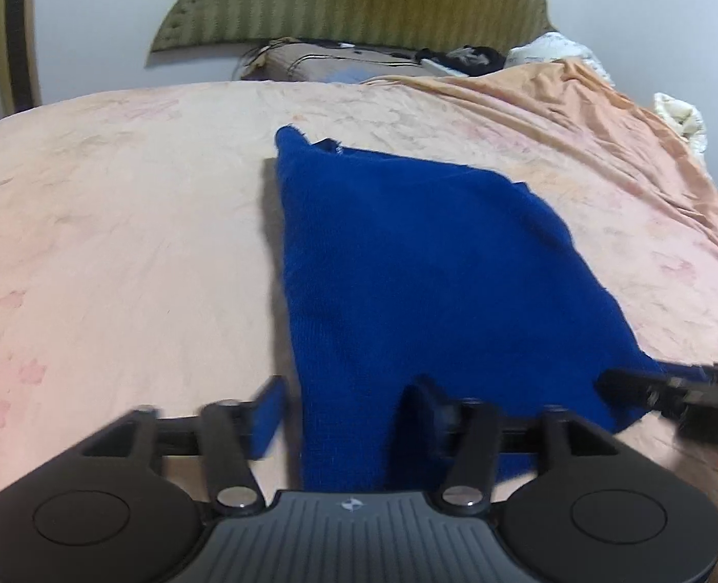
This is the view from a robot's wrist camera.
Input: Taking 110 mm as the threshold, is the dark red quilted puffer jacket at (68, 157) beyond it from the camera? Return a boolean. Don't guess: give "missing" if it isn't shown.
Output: missing
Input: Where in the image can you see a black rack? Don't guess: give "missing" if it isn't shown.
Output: missing
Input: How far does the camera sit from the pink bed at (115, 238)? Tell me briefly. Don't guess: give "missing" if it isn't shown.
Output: The pink bed at (115, 238) appears at a camera distance of 220 mm.
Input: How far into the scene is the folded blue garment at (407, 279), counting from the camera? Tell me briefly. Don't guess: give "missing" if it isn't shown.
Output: The folded blue garment at (407, 279) is at a depth of 184 mm.
